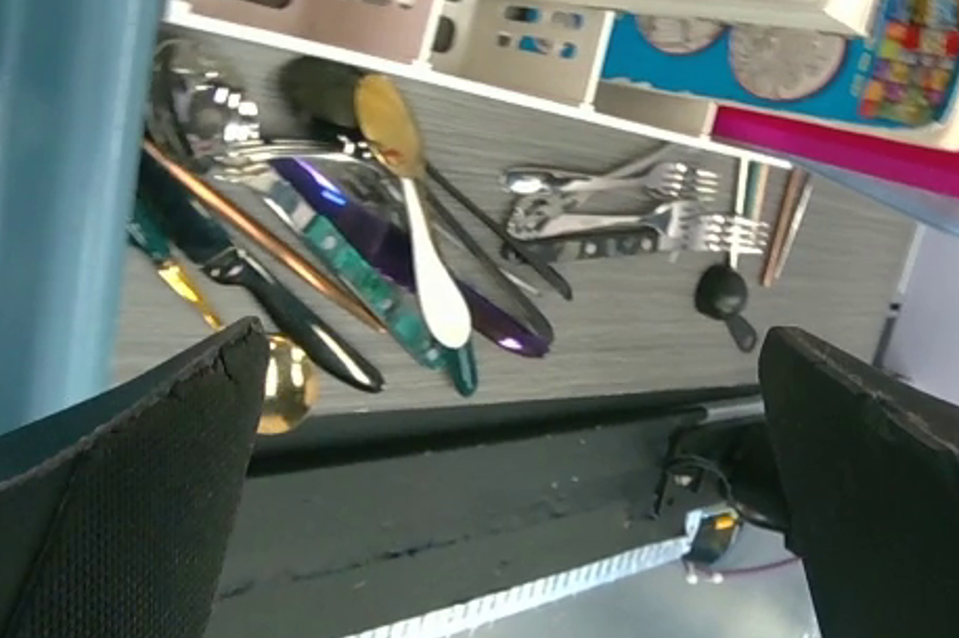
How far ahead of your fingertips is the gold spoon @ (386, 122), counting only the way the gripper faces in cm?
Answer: approximately 18.0 cm
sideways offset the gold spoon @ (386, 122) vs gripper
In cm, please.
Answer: left by 6.0 cm
